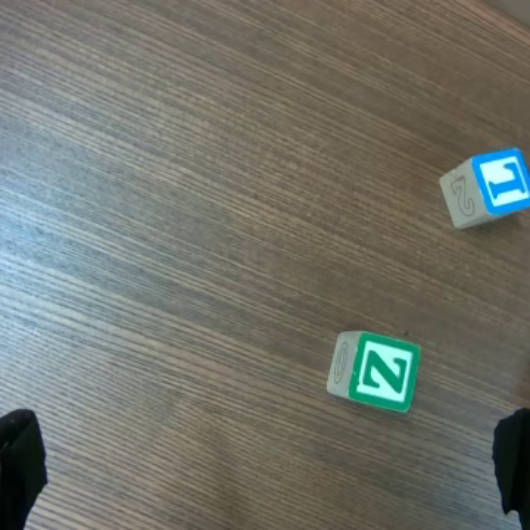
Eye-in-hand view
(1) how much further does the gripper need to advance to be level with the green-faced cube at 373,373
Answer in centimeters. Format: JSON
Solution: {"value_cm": 10}
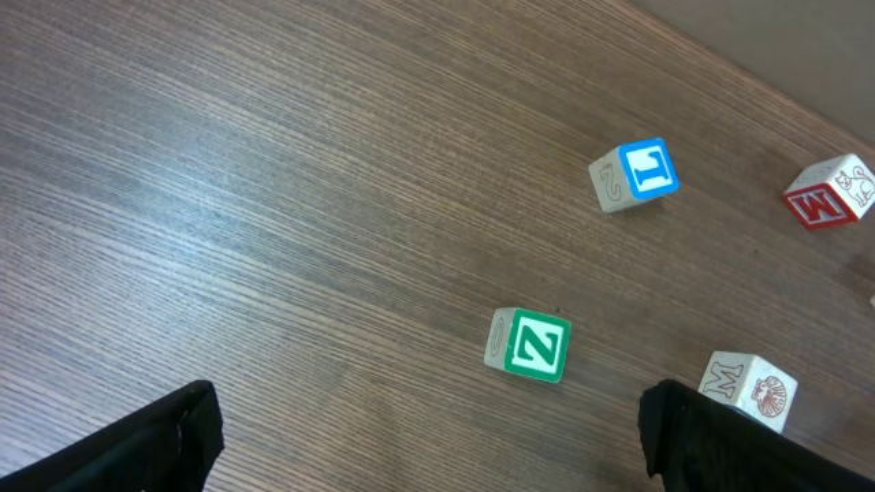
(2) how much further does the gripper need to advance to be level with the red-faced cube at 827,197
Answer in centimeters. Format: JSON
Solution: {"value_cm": 18}
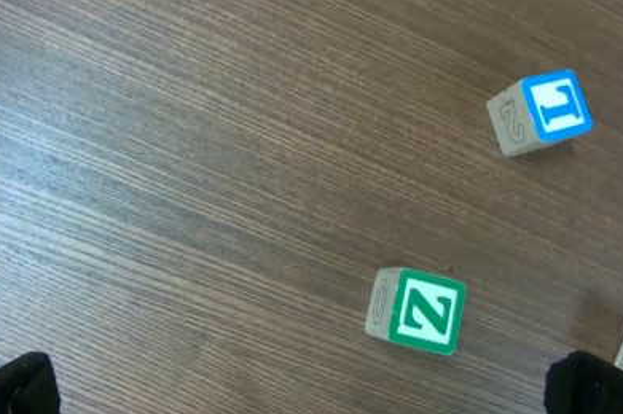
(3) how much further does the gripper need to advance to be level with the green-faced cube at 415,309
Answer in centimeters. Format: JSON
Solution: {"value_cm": 10}
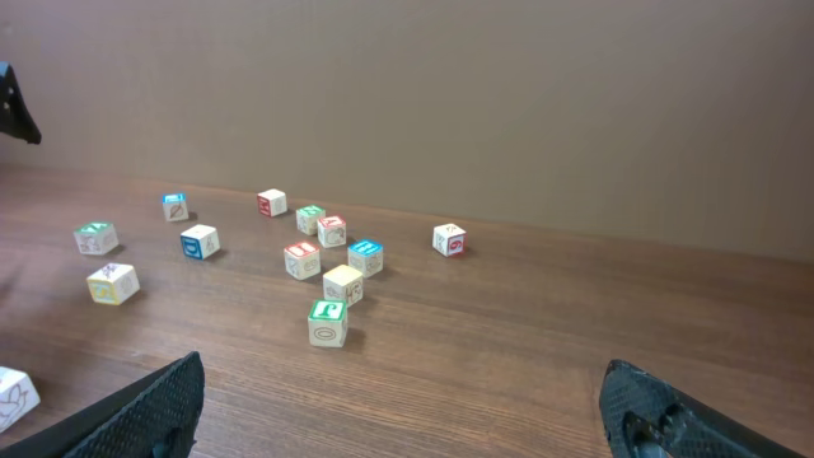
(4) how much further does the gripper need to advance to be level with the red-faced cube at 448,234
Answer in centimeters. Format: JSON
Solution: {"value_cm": 40}
